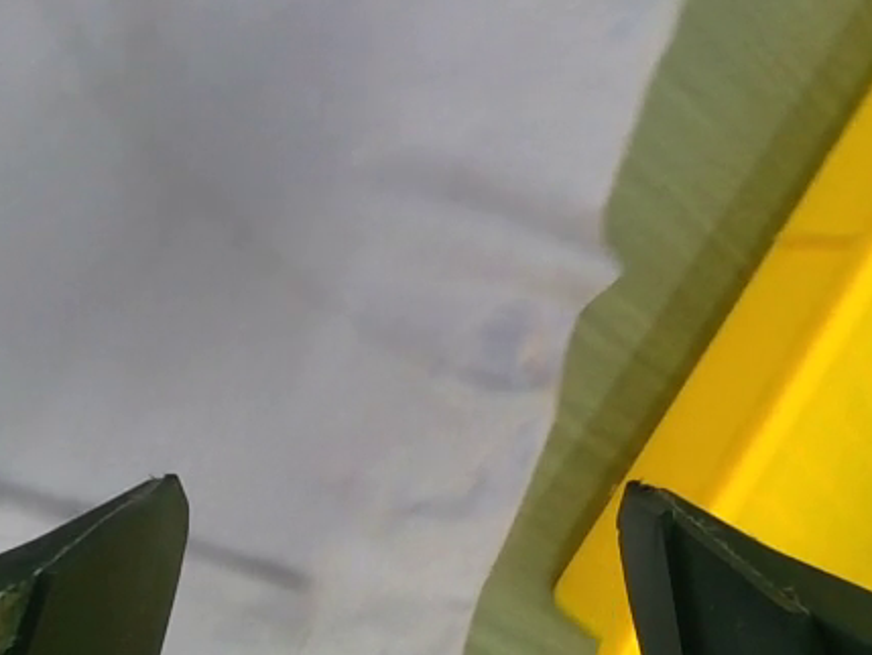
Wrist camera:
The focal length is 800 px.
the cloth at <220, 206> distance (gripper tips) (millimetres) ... 131
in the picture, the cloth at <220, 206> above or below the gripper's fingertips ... above
